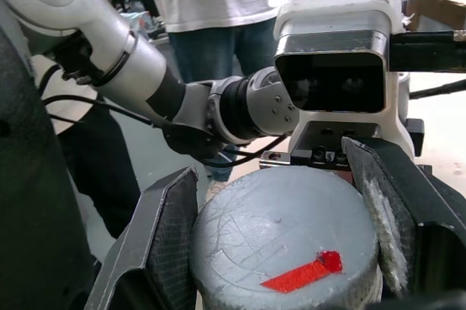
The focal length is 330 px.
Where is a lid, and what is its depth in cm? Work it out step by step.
Position in the image: (283, 236)
Edges: (190, 256), (374, 231)
Size in pixels = √((374 - 190)² + (256 - 231)²) = 186 px
True size ≈ 4.4 cm
Distance = focal length · true size / size in pixels = 330 · 4.4 / 186 = 7.8 cm
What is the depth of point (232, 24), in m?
1.006
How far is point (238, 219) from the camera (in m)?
0.086
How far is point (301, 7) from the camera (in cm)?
13.4
